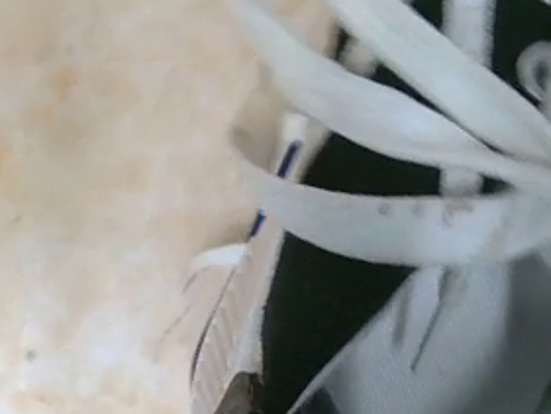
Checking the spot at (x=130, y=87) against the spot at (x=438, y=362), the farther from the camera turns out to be the spot at (x=130, y=87).
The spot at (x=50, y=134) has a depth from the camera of 34.5 cm.
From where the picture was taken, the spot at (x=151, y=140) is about 34.0 cm away.
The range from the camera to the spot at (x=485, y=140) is 12.5 cm.
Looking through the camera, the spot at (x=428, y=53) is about 12.6 cm away.
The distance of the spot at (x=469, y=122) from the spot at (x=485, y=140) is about 0.4 cm.
